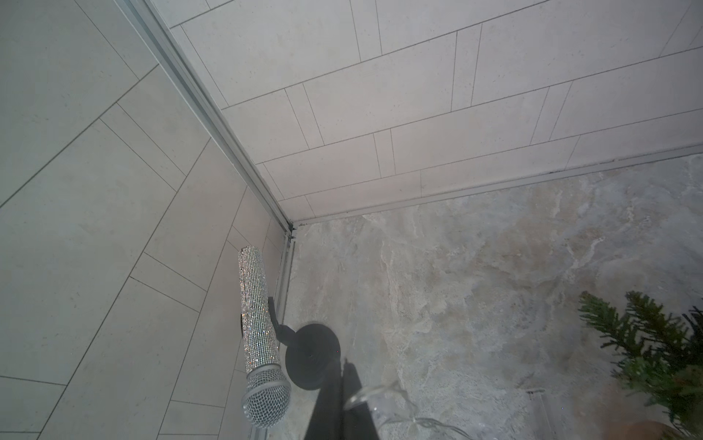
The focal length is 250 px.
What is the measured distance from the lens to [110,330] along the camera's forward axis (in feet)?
0.94

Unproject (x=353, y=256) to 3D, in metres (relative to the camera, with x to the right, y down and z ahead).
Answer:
(0.030, 0.058, 0.603)

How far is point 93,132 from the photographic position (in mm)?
286

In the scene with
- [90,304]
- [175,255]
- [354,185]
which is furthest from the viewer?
[354,185]

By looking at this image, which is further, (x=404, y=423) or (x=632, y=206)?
(x=632, y=206)

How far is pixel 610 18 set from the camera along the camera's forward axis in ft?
1.26

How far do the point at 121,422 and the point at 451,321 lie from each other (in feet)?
1.65

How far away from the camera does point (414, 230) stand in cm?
59.5

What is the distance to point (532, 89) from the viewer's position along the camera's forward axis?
47.1 centimetres

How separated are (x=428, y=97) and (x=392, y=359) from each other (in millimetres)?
484

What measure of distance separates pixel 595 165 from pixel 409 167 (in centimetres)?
42.6

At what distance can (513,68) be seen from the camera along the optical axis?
17.49 inches

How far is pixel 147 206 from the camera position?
0.34 metres

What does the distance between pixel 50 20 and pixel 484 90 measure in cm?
62.9

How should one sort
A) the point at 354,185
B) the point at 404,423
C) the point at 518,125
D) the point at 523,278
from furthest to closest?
the point at 354,185, the point at 518,125, the point at 523,278, the point at 404,423

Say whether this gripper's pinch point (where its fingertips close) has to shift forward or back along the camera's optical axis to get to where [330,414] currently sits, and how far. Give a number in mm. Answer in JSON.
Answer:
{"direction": "back", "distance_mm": 30}

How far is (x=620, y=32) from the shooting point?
395 millimetres

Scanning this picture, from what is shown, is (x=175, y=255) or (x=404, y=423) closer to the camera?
(x=175, y=255)

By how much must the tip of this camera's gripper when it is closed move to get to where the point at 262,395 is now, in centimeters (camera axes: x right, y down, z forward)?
(-8.1, 10.7, 15.6)

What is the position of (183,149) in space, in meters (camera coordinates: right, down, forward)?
(-0.257, -0.124, 0.399)

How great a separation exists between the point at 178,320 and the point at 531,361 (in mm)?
557

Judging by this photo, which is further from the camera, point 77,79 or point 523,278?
point 523,278

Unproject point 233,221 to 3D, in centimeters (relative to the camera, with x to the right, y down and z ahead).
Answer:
(-21.7, -1.8, 49.3)

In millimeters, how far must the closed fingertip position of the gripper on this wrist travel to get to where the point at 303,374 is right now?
441

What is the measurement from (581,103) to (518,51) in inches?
7.29

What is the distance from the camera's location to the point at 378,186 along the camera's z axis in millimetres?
668

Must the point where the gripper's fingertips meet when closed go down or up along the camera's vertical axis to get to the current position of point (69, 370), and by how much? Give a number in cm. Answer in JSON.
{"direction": "down", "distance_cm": 8.3}
